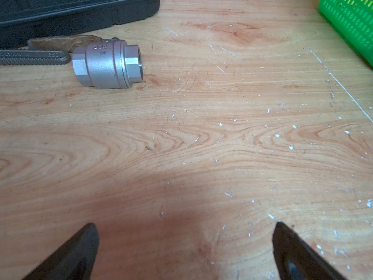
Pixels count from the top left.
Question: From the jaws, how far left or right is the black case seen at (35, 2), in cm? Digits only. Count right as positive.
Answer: -16.5

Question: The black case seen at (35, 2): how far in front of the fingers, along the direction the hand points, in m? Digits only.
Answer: 0.178

